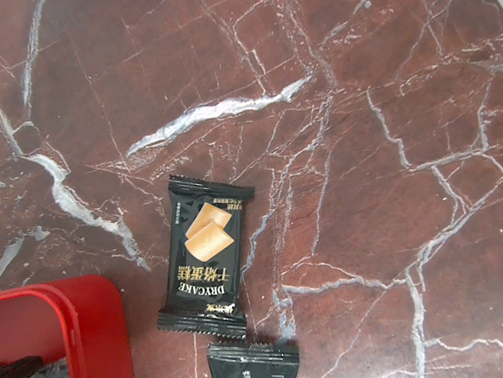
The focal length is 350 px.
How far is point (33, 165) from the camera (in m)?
0.242
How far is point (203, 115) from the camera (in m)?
0.233
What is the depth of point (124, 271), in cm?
23.0
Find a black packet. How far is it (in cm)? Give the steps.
Position in the image: (202, 282)
Edge pixels: (169, 254), (240, 259)
Size in pixels = √((240 - 169)² + (259 - 254)²) = 71 px
Actual size ≈ 4.4 cm
Distance from the camera = focal length × actual size / size in pixels = 350 × 4.4 / 71 = 21.7 cm
